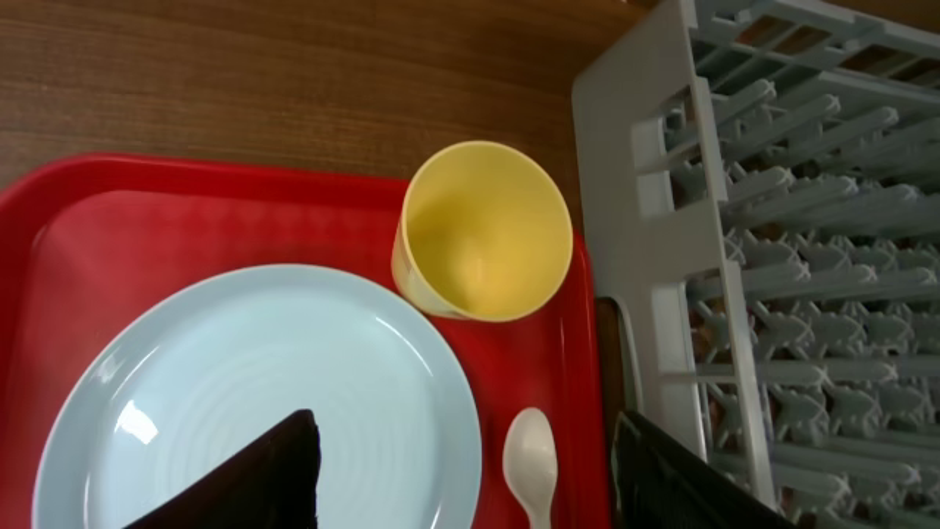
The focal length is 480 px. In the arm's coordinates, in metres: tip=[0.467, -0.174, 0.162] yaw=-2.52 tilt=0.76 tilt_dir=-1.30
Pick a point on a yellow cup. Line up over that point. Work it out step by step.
Yellow cup: at (481, 256)
Going straight down, the gripper lands at: (369, 404)
Offset right in the image ≈ 0.055 m
Offset up in the image ≈ 0.080 m
Image right, in the arm's axes = (cos(yaw), sin(yaw)) = (cos(-2.52), sin(-2.52)) = (-0.813, -0.582)
Image up, in the arm's axes = (-sin(yaw), cos(yaw)) = (0.582, -0.813)
Move = offset right × image right + offset up × image up = 0.055 × (-0.813, -0.582) + 0.080 × (0.582, -0.813) = (0.002, -0.097) m
Goal = tip + move = (0.467, -0.174) + (0.002, -0.097) = (0.469, -0.271) m
Distance to move = √(0.002² + (-0.097)²) = 0.097 m
Lined up before moving (within 0.02 m)? 0.097 ≥ 0.02, so no
